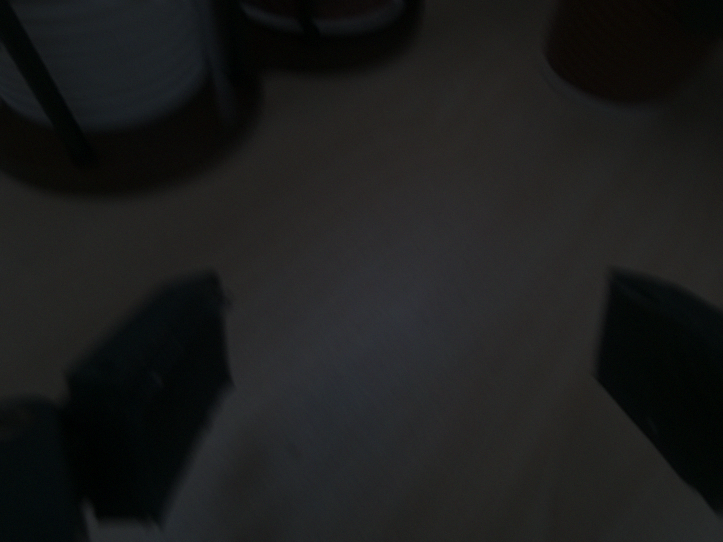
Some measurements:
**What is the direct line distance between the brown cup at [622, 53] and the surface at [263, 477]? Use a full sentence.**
As the crow flies, the brown cup at [622, 53] to the surface at [263, 477] is 20.4 cm.

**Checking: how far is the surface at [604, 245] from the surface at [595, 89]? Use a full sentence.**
Measured in 3D, the distance from the surface at [604, 245] to the surface at [595, 89] is 7.9 cm.

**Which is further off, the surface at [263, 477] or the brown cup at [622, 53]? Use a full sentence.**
Of the surface at [263, 477] and the brown cup at [622, 53], the more distant from the viewpoint is the brown cup at [622, 53].

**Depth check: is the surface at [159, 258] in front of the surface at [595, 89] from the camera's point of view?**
Yes.

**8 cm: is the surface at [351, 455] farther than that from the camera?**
Yes.

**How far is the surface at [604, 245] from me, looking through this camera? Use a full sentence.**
Looking through the camera, the surface at [604, 245] is about 17.7 cm away.

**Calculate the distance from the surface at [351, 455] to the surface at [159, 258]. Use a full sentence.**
The straight-line distance between the surface at [351, 455] and the surface at [159, 258] is 8.5 cm.

